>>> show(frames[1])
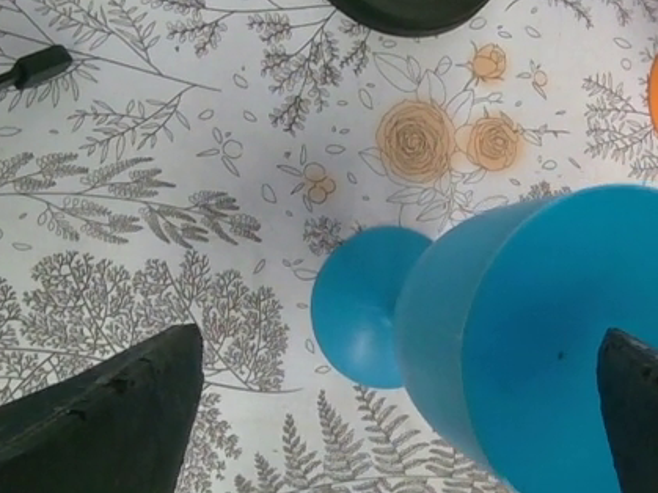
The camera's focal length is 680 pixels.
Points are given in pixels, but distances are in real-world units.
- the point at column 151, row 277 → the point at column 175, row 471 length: 159mm
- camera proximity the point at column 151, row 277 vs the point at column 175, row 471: The point at column 175, row 471
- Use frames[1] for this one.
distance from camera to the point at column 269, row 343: 299mm
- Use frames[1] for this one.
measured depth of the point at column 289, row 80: 302mm
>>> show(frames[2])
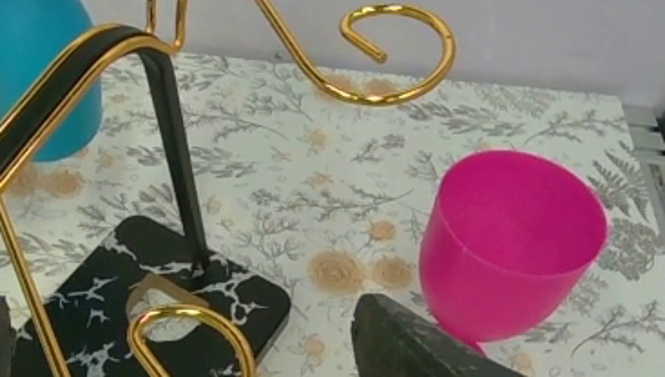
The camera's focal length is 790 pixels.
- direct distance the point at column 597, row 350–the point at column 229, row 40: 399mm
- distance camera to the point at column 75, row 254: 553mm
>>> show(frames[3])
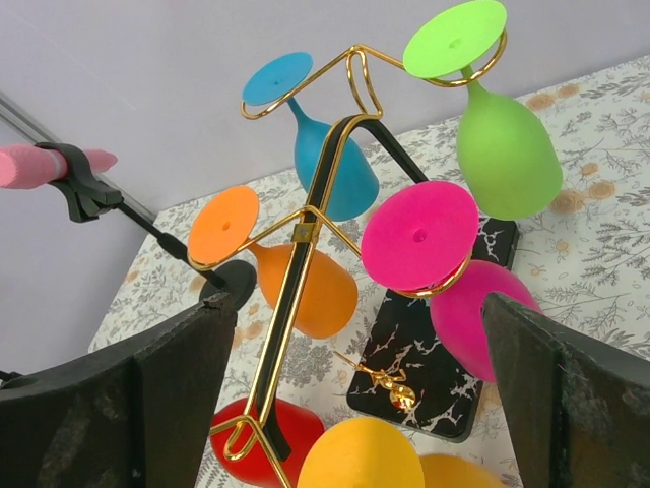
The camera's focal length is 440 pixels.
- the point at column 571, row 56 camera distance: 604mm
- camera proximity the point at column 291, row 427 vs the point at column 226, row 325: The point at column 226, row 325
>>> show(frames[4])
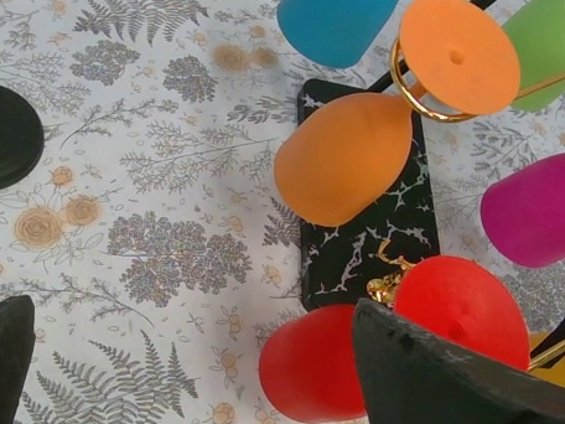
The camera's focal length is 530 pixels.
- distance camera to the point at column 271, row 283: 490mm
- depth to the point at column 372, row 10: 424mm
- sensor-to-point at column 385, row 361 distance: 123mm
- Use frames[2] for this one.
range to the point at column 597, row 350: 567mm
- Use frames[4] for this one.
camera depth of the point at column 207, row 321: 451mm
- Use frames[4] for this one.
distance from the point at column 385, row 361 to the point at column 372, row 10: 355mm
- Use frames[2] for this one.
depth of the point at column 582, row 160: 694mm
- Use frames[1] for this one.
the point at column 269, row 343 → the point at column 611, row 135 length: 208mm
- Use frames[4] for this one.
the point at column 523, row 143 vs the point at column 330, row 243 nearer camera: The point at column 330, row 243
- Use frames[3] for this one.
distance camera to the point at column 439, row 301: 313mm
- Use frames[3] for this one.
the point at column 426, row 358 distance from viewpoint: 462mm
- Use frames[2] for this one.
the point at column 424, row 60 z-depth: 739mm
